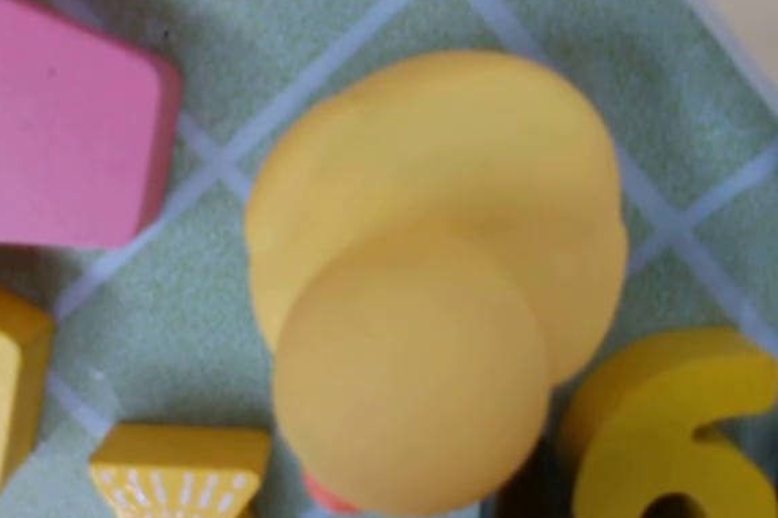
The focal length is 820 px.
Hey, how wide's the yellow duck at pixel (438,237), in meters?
About 0.045 meters
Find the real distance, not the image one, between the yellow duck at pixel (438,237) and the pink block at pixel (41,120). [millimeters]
About 50 millimeters
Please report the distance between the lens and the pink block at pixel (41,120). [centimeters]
About 10.0 centimeters
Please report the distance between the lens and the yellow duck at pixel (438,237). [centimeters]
About 8.7 centimeters
